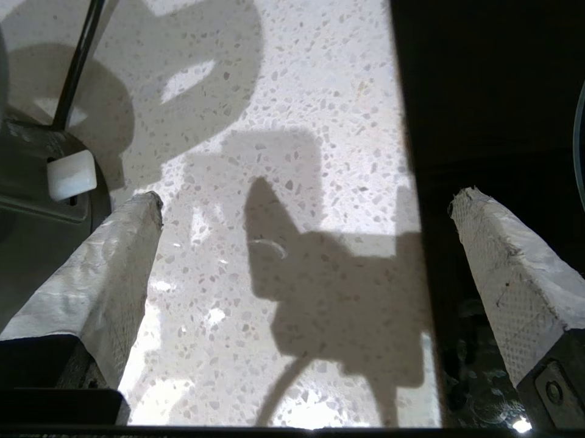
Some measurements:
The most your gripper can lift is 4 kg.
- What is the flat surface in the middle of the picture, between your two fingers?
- A speckled countertop
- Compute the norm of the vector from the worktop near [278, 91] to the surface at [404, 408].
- Between the worktop near [278, 91] and the surface at [404, 408], the distance is 14.8 cm.
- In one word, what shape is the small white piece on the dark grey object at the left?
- Rectangular
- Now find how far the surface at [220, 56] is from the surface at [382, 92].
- Taking depth into account, the surface at [382, 92] and the surface at [220, 56] are 8.4 cm apart.
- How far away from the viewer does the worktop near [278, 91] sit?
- The distance between the lens and the worktop near [278, 91] is 19.0 cm.
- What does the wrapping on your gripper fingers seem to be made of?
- It seems to be made of whitish, textured tape.
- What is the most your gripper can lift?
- 4 kg
